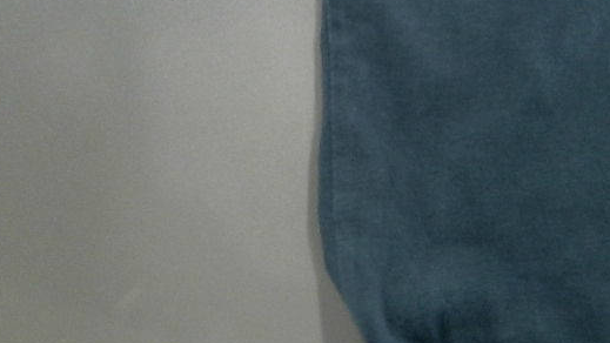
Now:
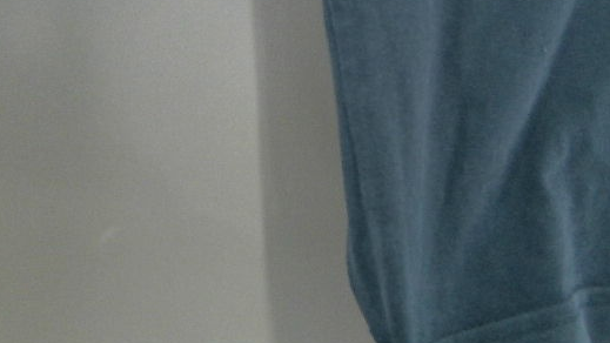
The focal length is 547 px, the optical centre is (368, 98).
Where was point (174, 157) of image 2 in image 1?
[210, 198]
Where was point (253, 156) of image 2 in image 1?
[306, 195]
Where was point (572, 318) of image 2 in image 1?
out of view
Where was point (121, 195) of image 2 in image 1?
[147, 246]
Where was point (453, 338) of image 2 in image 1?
out of view
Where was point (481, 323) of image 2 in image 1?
out of view
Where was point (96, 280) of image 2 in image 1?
out of view
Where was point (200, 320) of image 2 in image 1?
out of view
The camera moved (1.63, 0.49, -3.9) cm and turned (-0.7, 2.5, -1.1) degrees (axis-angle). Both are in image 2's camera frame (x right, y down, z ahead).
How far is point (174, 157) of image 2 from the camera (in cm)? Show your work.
Match in image 1: (210, 198)
Lens distortion: small
Corrected for the turn = (210, 198) rotated by (0.7, -2.5, 1.1) degrees = (182, 189)
Disparity in y = 189 - 157 = 32 px
Pixels from centre = 189 - 98 = 91 px
Depth = (focal length · move down - pixels from centre · move ahead) / disparity = (547 · 0.49 - 91 · (-3.9)) / 32 = (268.03 - (-354.9)) / 32 = 622.93 / 32 = 19.5 cm
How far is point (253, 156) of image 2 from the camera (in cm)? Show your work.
Match in image 1: (306, 195)
Lens distortion: small
Corrected for the turn = (306, 195) rotated by (0.7, -2.5, 1.1) degrees = (280, 187)
Disparity in y = 187 - 156 = 31 px
Pixels from centre = 187 - 98 = 89 px
Depth = (focal length · move down - pixels from centre · move ahead) / disparity = (547 · 0.49 - 89 · (-3.9)) / 31 = (268.03 - (-347.1)) / 31 = 615.13 / 31 = 19.8 cm
